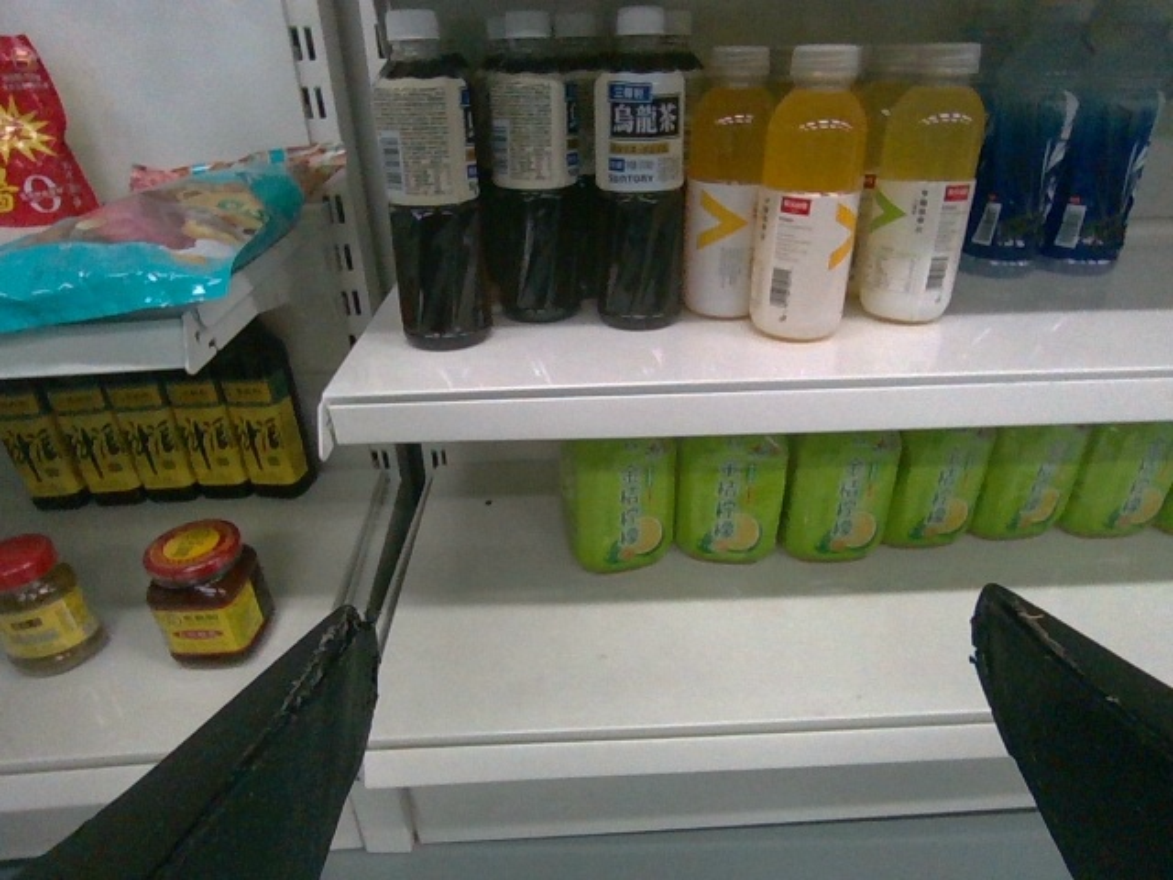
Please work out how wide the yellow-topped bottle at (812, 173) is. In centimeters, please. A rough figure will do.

~6 centimeters

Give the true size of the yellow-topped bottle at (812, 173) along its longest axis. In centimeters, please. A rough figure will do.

~18 centimeters

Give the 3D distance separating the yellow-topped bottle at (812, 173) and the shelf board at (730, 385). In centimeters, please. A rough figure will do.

~14 centimeters

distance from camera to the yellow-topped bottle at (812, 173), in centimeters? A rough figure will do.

~47 centimeters

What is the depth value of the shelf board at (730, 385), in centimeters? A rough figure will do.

~48 centimeters

